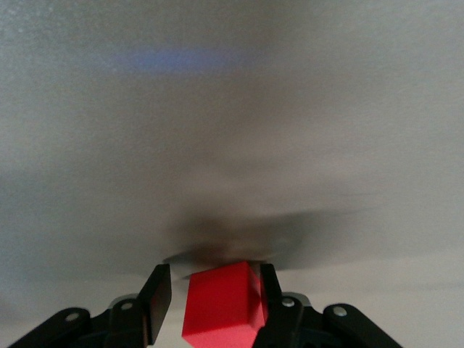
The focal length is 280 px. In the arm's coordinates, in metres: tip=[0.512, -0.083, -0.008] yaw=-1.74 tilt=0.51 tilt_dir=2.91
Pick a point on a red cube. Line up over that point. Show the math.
Red cube: at (221, 304)
Spot straight below the gripper: (215, 277)
Gap right in the image ≈ 0.005 m
Gap up in the image ≈ 0.017 m (as if seen from straight overhead; perspective puts the point's pixel below the landing spot)
Image right, in the arm's axes = (cos(yaw), sin(yaw)) = (cos(-1.74), sin(-1.74)) = (-0.168, -0.986)
Image up, in the arm's axes = (-sin(yaw), cos(yaw)) = (0.986, -0.168)
Move = gap right · image right + gap up · image up = 0.005 · (-0.168, -0.986) + 0.017 · (0.986, -0.168) = (0.016, -0.008) m
Target = tip + move = (0.512, -0.083) + (0.016, -0.008) = (0.528, -0.091) m
Length of the move = √(0.016² + (-0.008)²) = 0.018 m
Lined up already (within 0.02 m)? 0.018 < 0.02, so yes
